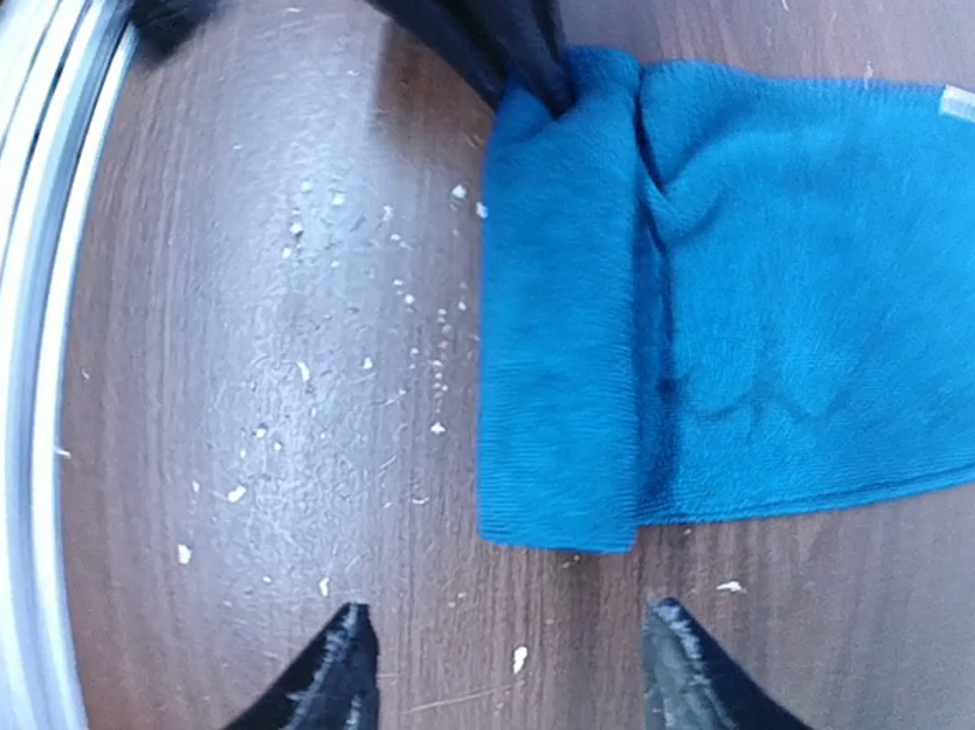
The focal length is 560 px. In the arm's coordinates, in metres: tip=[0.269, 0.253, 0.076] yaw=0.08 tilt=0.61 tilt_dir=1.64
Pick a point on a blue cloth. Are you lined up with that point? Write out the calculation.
Blue cloth: pixel (752, 279)
Going straight down, the gripper lands at: (510, 557)
Error right in the picture ≈ 0.074 m
Error up in the picture ≈ 0.078 m
Picture right, in the arm's axes = (cos(yaw), sin(yaw)) = (cos(0.08), sin(0.08)) = (0.997, 0.080)
Picture up, in the arm's axes = (-sin(yaw), cos(yaw)) = (-0.080, 0.997)
Move = error right × picture right + error up × picture up = 0.074 × (0.997, 0.080) + 0.078 × (-0.080, 0.997) = (0.068, 0.084) m
Target = tip + move = (0.269, 0.253) + (0.068, 0.084) = (0.337, 0.337) m
Distance to move = √(0.068² + 0.084²) = 0.108 m
Lined up (within 0.02 m)? 0.108 ≥ 0.02, so no
